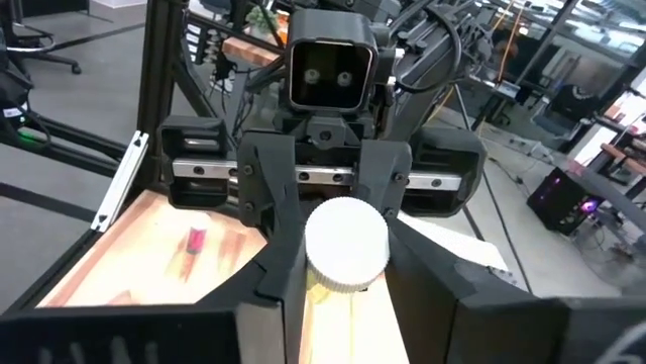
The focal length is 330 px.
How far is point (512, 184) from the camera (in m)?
3.486
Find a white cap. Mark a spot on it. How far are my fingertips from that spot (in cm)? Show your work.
Where the fingertips would meet: pixel (351, 235), depth ~ 10.9 cm
White cap: pixel (346, 228), depth ~ 9.6 cm
Forward = object depth - fingertip depth = 9.6 - 10.9 = -1.3 cm
Right of the fingertips ~ -0.3 cm
Down from the fingertips ~ -0.4 cm
Total distance = sqrt(forward**2 + right**2 + down**2) = sqrt((-1.3)**2 + (-0.3)**2 + (-0.4)**2) = 1.4 cm
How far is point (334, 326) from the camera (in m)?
0.465
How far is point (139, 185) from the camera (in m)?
0.535
